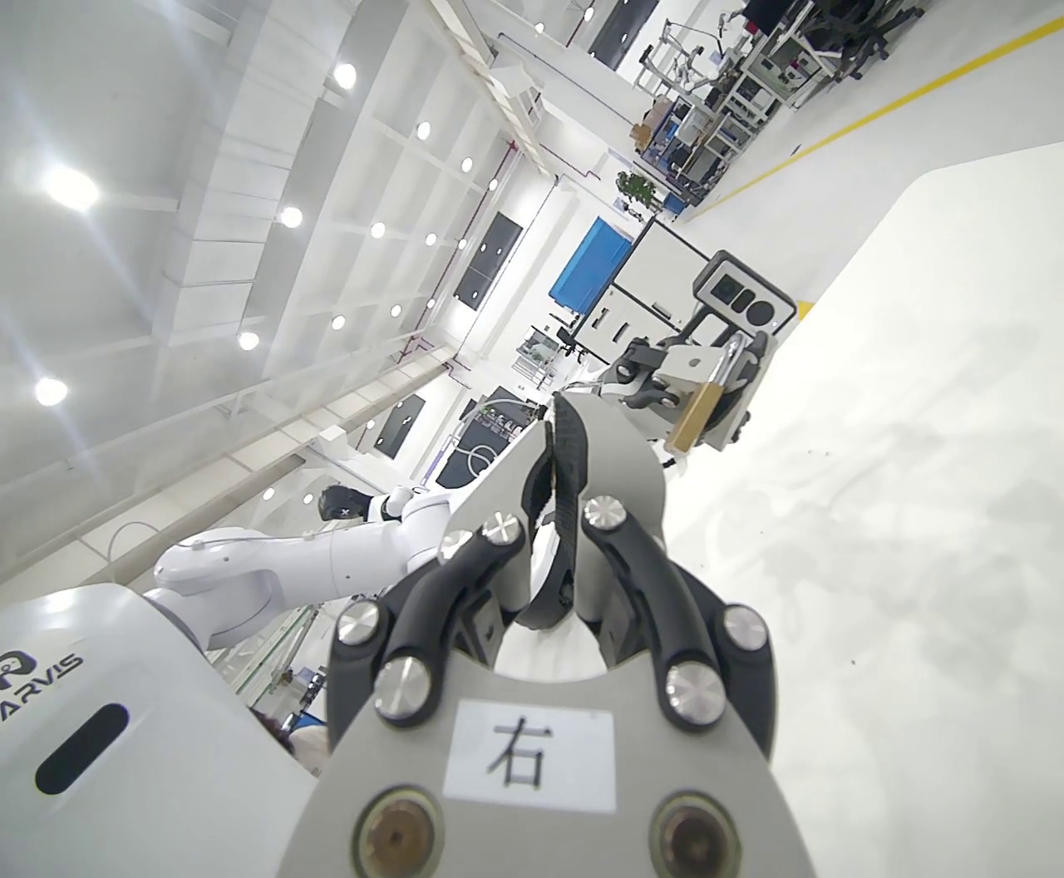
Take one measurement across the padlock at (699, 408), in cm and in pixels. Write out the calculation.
True size ≈ 6.3 cm
Opposite edges: (675, 454), (741, 333)
Size in the image = √((741 - 675)² + (454 - 333)²) = 138 px
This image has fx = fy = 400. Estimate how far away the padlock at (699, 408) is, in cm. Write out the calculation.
Distance = focal length · true size / size in the image = 400 · 6.3 / 138 = 18.3 cm
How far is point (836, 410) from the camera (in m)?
0.394
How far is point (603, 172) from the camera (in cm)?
597.0
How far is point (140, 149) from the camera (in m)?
2.391
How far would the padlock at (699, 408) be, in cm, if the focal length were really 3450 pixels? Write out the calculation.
Distance = focal length · true size / size in the image = 3450 · 6.3 / 138 = 157.5 cm
